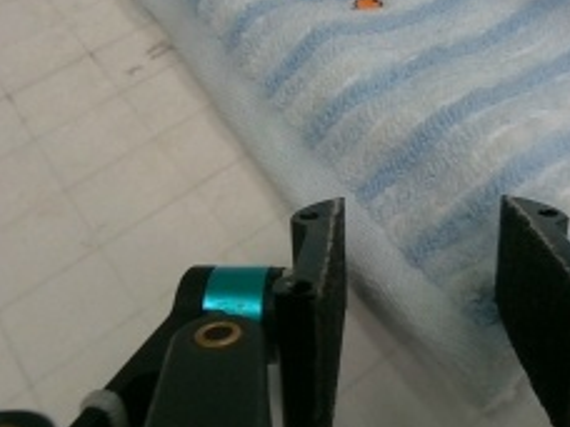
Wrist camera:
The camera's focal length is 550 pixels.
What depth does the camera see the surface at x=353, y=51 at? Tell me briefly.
The camera sees the surface at x=353, y=51 at a depth of 13.8 centimeters.
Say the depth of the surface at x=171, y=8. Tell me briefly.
From the lens, the surface at x=171, y=8 is about 16.0 centimeters away.
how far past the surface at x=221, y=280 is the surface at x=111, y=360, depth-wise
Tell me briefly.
The extra depth of the surface at x=111, y=360 over the surface at x=221, y=280 is 2.7 centimeters.
